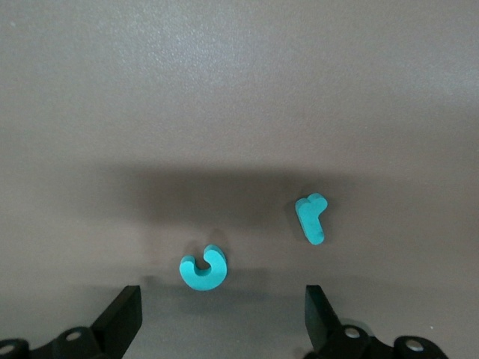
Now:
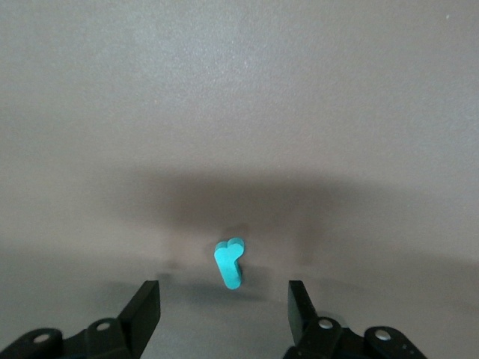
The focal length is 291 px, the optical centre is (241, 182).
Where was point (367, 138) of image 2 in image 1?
[442, 84]
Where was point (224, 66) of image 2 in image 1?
[304, 14]
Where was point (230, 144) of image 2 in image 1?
[309, 96]
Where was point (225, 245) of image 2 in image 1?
[307, 201]
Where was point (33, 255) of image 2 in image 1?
[105, 227]
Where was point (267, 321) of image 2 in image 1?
[344, 276]
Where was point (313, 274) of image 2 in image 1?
[389, 225]
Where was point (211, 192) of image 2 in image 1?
[290, 147]
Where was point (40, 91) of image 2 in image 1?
[110, 48]
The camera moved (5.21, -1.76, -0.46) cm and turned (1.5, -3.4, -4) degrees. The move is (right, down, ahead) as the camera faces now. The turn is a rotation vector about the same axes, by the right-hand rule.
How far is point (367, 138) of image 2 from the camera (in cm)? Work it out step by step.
Same point in image 1: (442, 84)
Lens distortion: small
Without the rotation = (442, 84) rotated by (-1.5, 3.4, 4) degrees = (473, 104)
Disparity in x = 473 − 367 = 106 px
Pixels from centre = 473 − 241 = 232 px
Depth = (focal length × move right − pixels from centre × move ahead) / disparity = (291 × 5.21 − 232 × (-0.46)) / 106 = (1516.11 − (-106.72)) / 106 = 1622.83 / 106 = 15.3 cm
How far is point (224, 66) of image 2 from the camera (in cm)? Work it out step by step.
Same point in image 1: (304, 14)
Lens distortion: small
Without the rotation = (304, 14) rotated by (-1.5, 3.4, 4) degrees = (333, 27)
Disparity in x = 333 − 224 = 109 px
Pixels from centre = 333 − 241 = 92 px
Depth = (focal length × move right − pixels from centre × move ahead) / disparity = (291 × 5.21 − 92 × (-0.46)) / 109 = (1516.11 − (-42.32)) / 109 = 1558.43 / 109 = 14.3 cm
